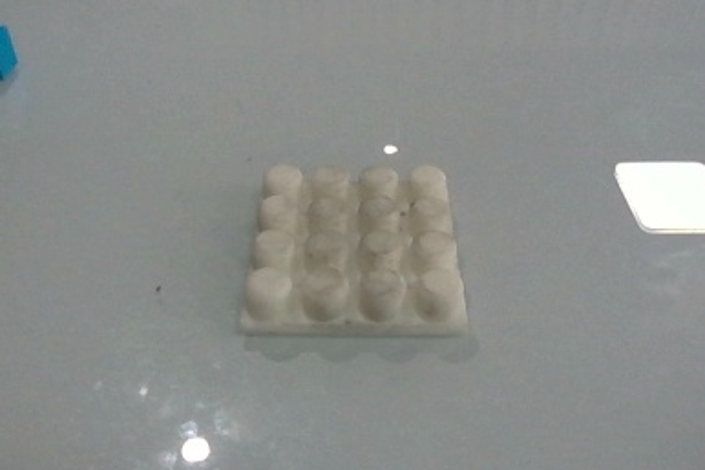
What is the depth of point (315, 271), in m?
0.414
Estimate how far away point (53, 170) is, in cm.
59.7
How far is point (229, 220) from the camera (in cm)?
48.8
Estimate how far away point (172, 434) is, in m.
0.359
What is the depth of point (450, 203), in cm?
46.7
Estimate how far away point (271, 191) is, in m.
0.478
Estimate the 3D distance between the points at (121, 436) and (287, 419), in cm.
8.4
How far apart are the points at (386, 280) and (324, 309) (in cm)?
3.8
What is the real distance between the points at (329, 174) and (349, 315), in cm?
11.2
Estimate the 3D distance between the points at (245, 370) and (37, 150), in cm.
29.7
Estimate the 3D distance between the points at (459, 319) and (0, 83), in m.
0.448
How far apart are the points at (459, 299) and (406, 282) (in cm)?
3.1
